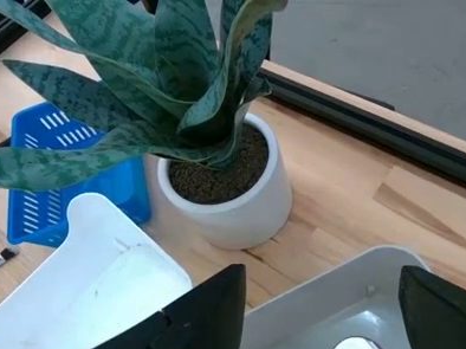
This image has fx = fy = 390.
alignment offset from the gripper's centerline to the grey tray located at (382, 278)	0.055 metres to the right; 0.080 metres down
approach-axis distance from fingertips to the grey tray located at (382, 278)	0.141 metres
